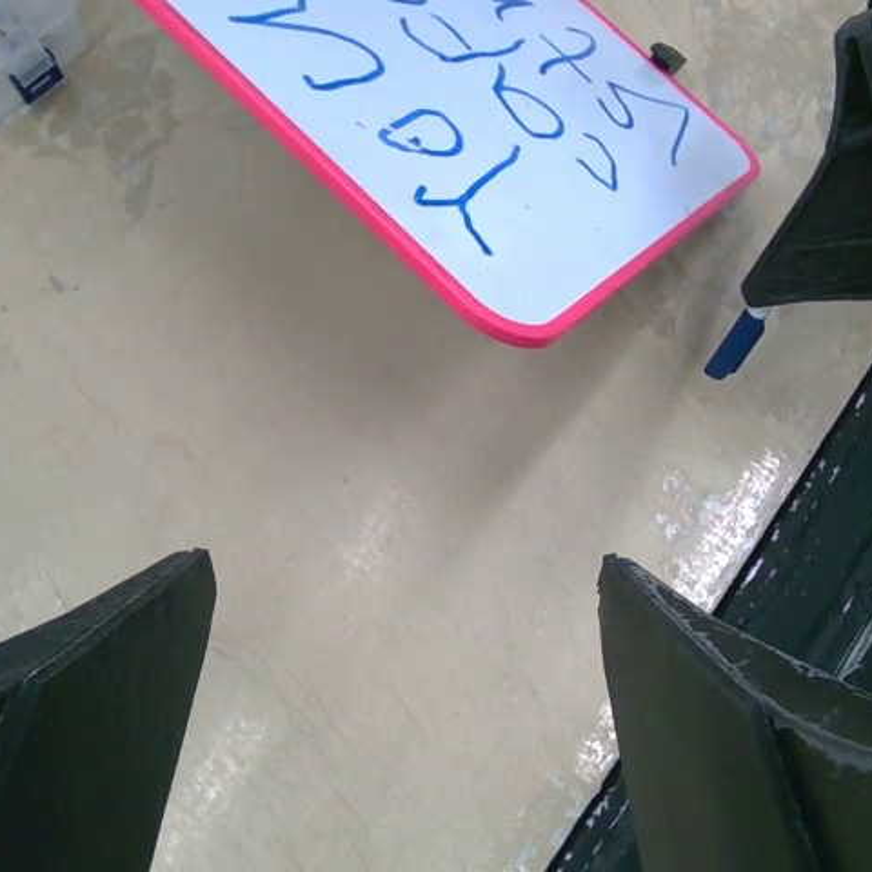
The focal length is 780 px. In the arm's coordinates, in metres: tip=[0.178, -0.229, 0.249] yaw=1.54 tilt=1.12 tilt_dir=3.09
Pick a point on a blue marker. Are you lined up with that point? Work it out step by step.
Blue marker: at (743, 336)
Where the gripper would land if lowered straight down: (404, 628)
Error right in the picture ≈ 0.160 m
Error up in the picture ≈ 0.133 m
Picture right, in the arm's axes = (cos(yaw), sin(yaw)) = (cos(1.54), sin(1.54)) = (0.031, 1.000)
Picture up, in the arm's axes = (-sin(yaw), cos(yaw)) = (-1.000, 0.031)
Move = error right · picture right + error up · picture up = 0.160 · (0.031, 1.000) + 0.133 · (-1.000, 0.031) = (-0.128, 0.164) m
Goal = tip + move = (0.178, -0.229) + (-0.128, 0.164) = (0.050, -0.065) m
Length of the move = √((-0.128)² + 0.164²) = 0.208 m
Lined up (within 0.02 m)? 0.208 ≥ 0.02, so no
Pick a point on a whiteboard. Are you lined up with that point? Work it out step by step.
Whiteboard: at (524, 155)
Where the gripper would land if lowered straight down: (404, 628)
Error right in the picture ≈ 0.044 m
Error up in the picture ≈ 0.170 m
Picture right, in the arm's axes = (cos(yaw), sin(yaw)) = (cos(1.54), sin(1.54)) = (0.031, 1.000)
Picture up, in the arm's axes = (-sin(yaw), cos(yaw)) = (-1.000, 0.031)
Move = error right · picture right + error up · picture up = 0.044 · (0.031, 1.000) + 0.170 · (-1.000, 0.031) = (-0.169, 0.049) m
Goal = tip + move = (0.178, -0.229) + (-0.169, 0.049) = (0.009, -0.180) m
Length of the move = √((-0.169)² + 0.049²) = 0.176 m
Lined up (within 0.02 m)? 0.176 ≥ 0.02, so no
